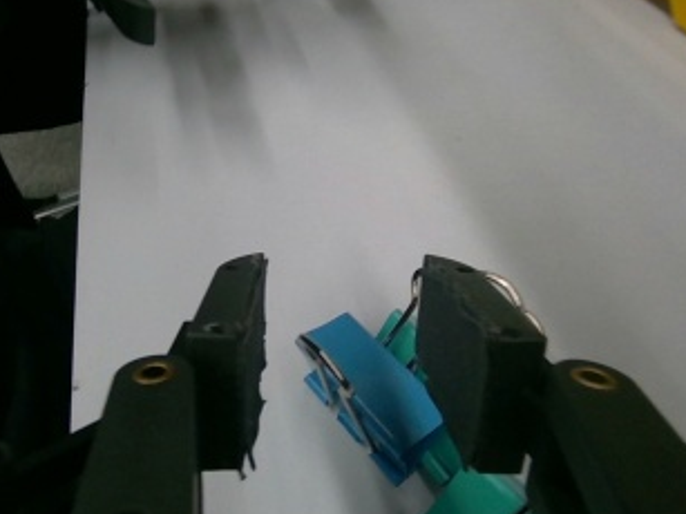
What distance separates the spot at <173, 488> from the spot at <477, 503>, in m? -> ~0.092 metres
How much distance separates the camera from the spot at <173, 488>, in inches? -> ~1.9 inches
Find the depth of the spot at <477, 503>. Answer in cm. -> ~11.8 centimetres
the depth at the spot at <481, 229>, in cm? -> ~18.4 centimetres
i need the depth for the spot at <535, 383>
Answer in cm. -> ~7.2 centimetres
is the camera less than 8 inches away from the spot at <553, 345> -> yep
